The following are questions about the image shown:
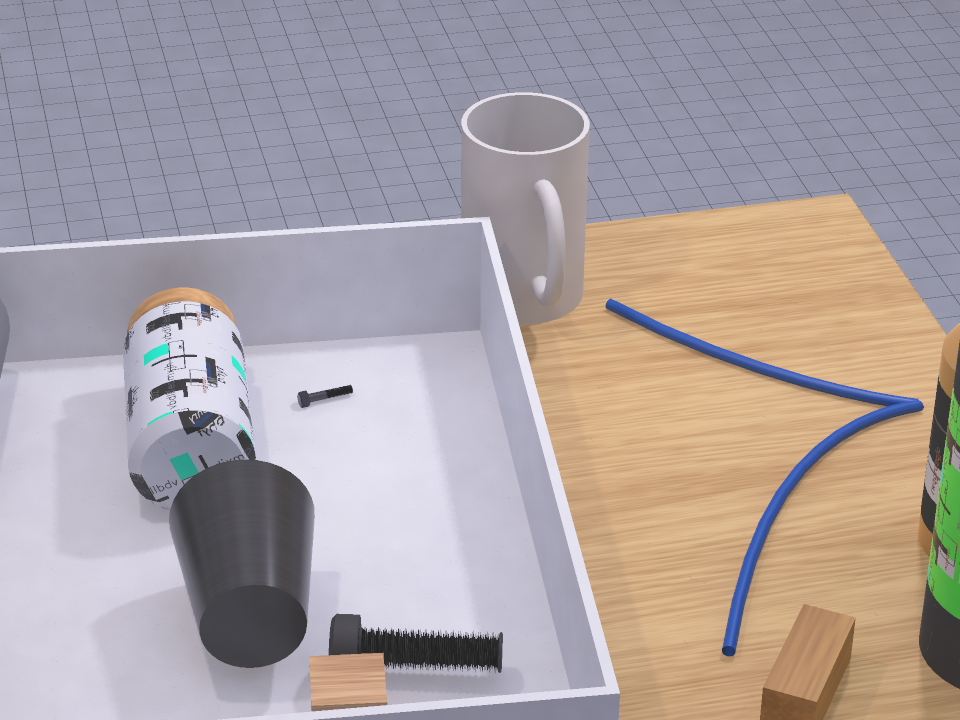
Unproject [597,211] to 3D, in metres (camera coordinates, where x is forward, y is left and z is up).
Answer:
(2.830, -0.128, 0.162)

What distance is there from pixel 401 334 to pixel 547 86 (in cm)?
162.9

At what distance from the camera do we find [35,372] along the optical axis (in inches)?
56.64

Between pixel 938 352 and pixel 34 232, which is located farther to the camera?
pixel 34 232

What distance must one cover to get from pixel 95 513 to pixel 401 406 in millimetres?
183

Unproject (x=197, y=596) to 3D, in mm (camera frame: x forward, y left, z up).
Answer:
(1207, 132, -110)

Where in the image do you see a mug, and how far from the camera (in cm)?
(530, 195), 144.1 cm

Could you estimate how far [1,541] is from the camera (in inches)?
51.72

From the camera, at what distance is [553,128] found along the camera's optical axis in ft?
4.89

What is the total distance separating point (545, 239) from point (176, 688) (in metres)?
0.37

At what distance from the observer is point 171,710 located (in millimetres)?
1210

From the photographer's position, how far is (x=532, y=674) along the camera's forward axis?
48.56 inches

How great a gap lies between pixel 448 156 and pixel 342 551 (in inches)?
64.97

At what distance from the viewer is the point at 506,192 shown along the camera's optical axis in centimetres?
144.1

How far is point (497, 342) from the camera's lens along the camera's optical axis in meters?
1.41

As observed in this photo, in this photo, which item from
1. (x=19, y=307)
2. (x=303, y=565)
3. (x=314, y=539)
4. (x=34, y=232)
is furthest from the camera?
(x=34, y=232)

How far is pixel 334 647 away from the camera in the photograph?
1.21 metres
